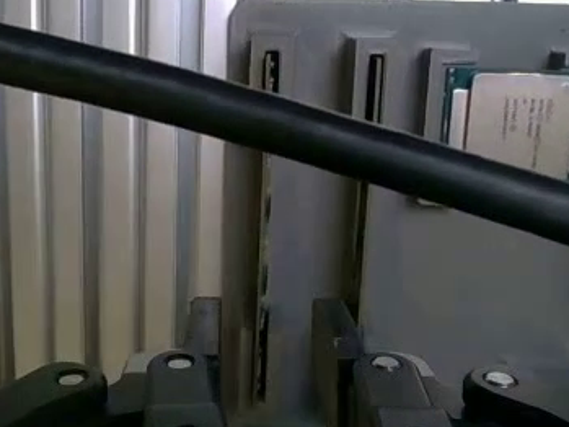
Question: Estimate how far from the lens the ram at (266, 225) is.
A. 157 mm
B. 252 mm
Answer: B

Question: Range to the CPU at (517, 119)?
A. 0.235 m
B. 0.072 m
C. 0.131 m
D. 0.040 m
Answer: A

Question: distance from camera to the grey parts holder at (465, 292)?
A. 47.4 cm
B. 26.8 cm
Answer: B

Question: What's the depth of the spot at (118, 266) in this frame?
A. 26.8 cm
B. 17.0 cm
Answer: A

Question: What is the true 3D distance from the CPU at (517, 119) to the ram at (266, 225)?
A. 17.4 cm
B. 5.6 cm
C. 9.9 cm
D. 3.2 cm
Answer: C

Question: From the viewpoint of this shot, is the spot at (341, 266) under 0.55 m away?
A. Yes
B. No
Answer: A

